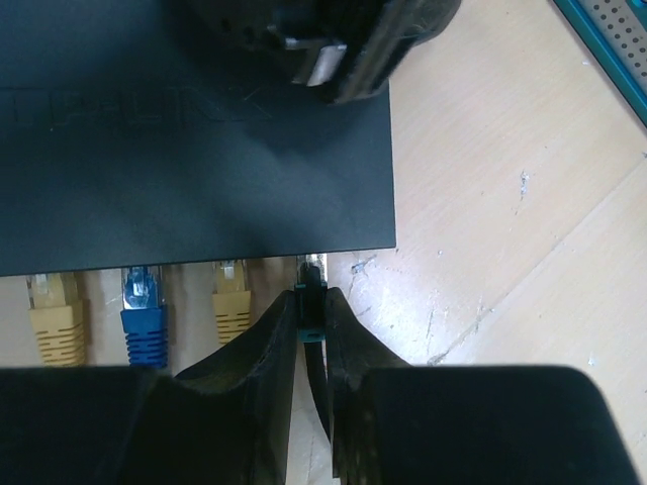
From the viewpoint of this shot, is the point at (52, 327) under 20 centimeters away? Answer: Yes.
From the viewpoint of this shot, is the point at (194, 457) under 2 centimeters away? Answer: No.
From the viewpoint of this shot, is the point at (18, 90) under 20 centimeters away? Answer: Yes.
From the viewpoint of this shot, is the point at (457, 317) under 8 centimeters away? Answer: No.
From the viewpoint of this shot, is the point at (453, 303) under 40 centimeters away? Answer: Yes.
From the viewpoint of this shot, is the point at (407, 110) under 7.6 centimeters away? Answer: No.
